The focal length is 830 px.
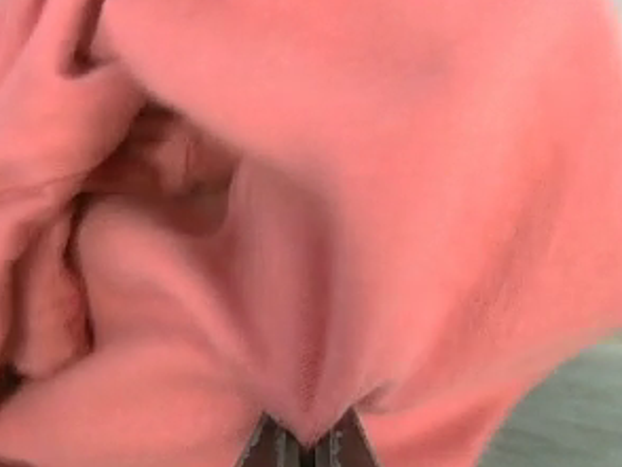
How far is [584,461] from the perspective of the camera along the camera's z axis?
1.225 ft

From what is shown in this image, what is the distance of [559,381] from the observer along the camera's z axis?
38.4cm

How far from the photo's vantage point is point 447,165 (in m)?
0.14

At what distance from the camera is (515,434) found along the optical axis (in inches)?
14.83

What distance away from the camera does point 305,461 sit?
10.9 cm
